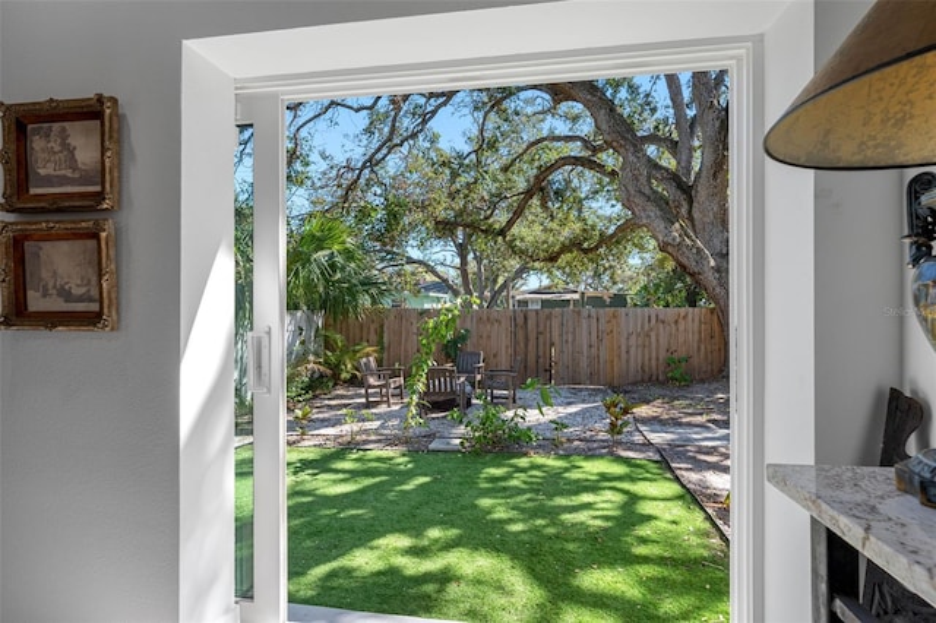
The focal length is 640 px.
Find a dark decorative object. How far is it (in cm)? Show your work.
Location: (898, 426)
Endpoints: (889, 465), (906, 395)
Size in pixels = sqrt((906 - 889)^2 + (465 - 395)^2) = 72 px
Real size ≈ 21.2 cm
Distance from the camera = focal length * real size / size in pixels = 640 * 21.2 / 72 = 188.4 cm
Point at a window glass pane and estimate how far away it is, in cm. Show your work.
Location: (239, 367)
Endpoints: (243, 595), (247, 126)
Size in pixels = sqrt((247 - 243)^2 + (595 - 126)^2) = 469 px
Real size ≈ 184.0 cm
Distance from the camera = focal length * real size / size in pixels = 640 * 184.0 / 469 = 251.1 cm
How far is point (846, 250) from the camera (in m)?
1.977
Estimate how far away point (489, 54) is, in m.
2.314
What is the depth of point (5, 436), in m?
2.342
